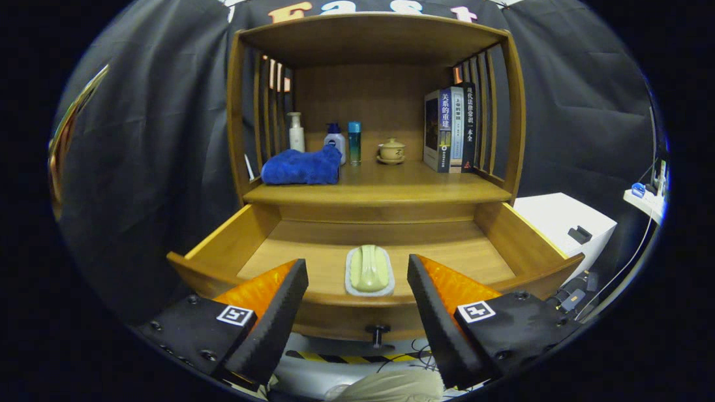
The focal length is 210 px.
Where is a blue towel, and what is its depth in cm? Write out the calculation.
Pixel: (301, 168)
Opposite edges: (263, 165), (340, 164)
Size in the image = √((340 - 263)² + (165 - 164)²) = 77 px
Physical size ≈ 16.5 cm
Depth = focal length × physical size / size in the image = 210 × 16.5 / 77 = 45.0 cm
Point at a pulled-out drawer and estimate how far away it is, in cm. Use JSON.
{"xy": [222, 246], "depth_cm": 27.5}
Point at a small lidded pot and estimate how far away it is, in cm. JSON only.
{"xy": [391, 150], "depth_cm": 60.9}
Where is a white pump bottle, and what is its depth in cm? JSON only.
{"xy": [295, 132], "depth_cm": 59.7}
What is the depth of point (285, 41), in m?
0.367
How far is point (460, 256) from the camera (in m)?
0.349
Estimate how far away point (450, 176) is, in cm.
49.6
